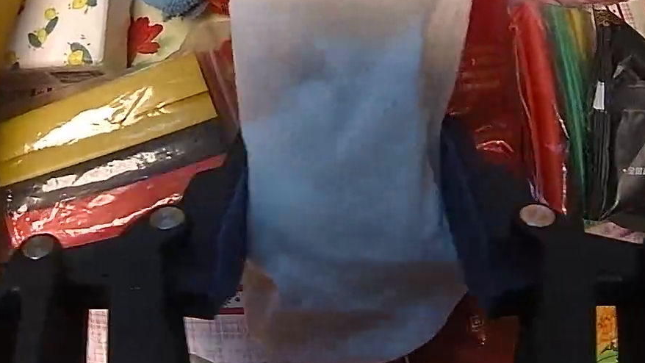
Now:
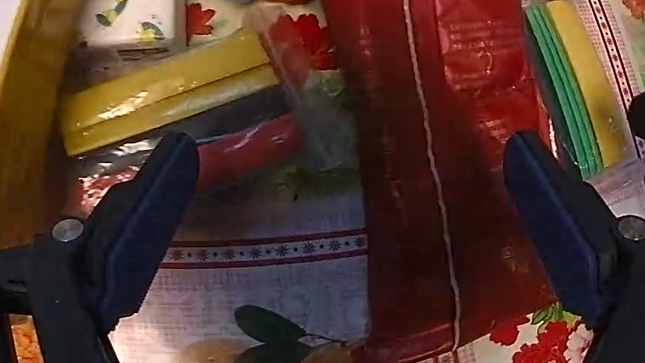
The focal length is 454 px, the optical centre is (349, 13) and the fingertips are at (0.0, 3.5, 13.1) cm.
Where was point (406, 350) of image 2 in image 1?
out of view
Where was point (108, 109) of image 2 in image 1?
[37, 138]
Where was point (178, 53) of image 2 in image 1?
[112, 76]
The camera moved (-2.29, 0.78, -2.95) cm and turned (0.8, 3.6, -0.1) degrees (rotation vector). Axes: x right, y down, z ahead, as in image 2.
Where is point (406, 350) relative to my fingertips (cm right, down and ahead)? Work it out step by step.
Same point in image 1: out of view, so can't triangulate
Estimated depth: about 11.9 cm
Right of the camera: about 1.9 cm
Down from the camera: about 11.1 cm
Offset = (right, down, depth) - fingertips = (1.9, 11.1, 11.9) - (0.0, 3.5, 13.1) = (1.9, 7.6, -1.2) cm
Between the fingers? no
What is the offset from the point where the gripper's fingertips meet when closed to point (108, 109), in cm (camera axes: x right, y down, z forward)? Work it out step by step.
Same point in image 1: (37, 138)
Lens distortion: too large to triangulate
Estimated depth: about 13.6 cm
Right of the camera: about -8.2 cm
Down from the camera: about 3.2 cm
Offset = (right, down, depth) - fingertips = (-8.2, 3.2, 13.6) - (0.0, 3.5, 13.1) = (-8.2, -0.3, 0.5) cm
Between the fingers? no
